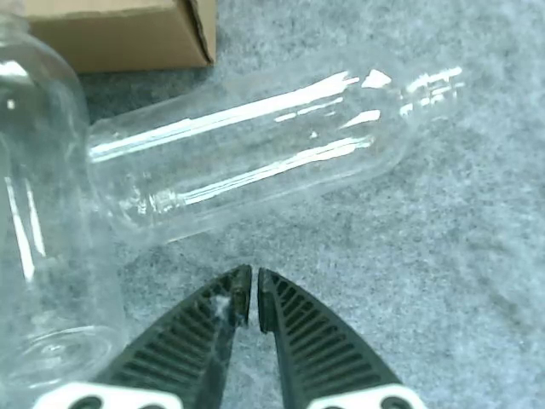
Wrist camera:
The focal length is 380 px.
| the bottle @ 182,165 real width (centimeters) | 5.0 |
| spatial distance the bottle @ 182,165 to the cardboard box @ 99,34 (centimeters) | 4.9 |
